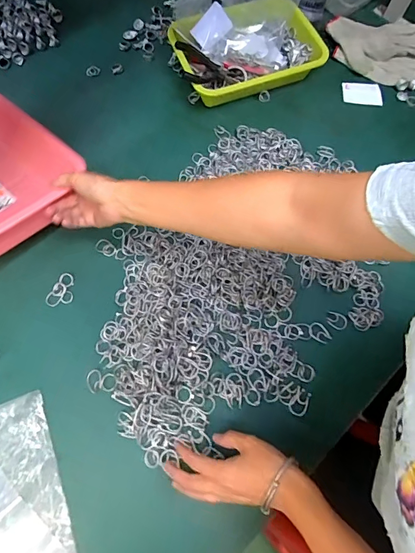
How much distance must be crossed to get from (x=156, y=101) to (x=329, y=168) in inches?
13.61

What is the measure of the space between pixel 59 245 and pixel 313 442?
461mm

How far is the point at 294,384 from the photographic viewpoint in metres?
0.60

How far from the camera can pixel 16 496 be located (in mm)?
547

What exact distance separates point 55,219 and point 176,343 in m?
0.24

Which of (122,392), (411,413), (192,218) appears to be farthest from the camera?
(122,392)

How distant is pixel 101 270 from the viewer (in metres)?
0.63

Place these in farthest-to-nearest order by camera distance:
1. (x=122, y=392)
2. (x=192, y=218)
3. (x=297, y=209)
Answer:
(x=122, y=392)
(x=192, y=218)
(x=297, y=209)

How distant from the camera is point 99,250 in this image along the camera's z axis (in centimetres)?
63.7

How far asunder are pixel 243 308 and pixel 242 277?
45mm

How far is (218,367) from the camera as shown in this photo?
1.955 ft

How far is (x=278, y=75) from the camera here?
0.68m

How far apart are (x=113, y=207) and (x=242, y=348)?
0.914ft

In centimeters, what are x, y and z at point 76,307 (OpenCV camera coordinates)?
(-20.0, 4.4, 61.8)

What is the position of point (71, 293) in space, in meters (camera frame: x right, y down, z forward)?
(-0.208, 0.023, 0.619)

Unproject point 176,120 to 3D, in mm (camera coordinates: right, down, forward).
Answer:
(-59, -294, 716)

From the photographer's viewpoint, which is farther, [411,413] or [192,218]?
[192,218]

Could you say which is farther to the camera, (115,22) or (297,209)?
(115,22)

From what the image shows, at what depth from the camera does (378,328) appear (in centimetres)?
62.5

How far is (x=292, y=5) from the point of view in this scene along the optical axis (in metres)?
0.76

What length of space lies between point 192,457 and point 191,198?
0.30 meters

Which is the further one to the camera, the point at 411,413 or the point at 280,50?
the point at 280,50

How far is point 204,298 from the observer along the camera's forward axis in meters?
0.61
